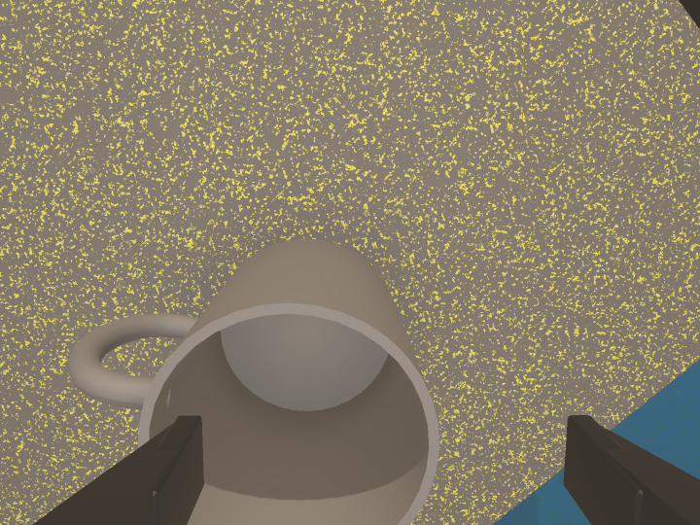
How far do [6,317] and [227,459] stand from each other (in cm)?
13.4

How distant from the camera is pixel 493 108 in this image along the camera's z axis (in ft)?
0.854

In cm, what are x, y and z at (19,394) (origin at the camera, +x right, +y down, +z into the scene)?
(-15.5, 6.2, 28.0)

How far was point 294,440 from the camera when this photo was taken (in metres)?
0.252

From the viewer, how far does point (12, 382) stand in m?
0.279

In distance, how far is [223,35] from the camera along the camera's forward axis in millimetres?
252

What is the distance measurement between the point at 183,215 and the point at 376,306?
0.117 m

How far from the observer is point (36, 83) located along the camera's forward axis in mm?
253

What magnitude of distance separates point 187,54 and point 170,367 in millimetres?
149

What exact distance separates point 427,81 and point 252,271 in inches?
4.50

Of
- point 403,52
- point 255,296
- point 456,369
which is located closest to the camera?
point 255,296

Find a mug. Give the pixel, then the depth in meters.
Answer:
[287,392], 0.279 meters

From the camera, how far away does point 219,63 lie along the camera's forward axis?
9.99 inches

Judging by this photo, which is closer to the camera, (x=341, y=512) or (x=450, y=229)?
(x=341, y=512)

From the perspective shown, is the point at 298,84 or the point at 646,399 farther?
the point at 646,399

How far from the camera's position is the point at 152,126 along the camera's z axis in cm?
25.8

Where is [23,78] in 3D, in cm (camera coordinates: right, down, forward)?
(-13.8, -7.8, 25.3)

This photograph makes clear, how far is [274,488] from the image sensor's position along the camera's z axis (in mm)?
216
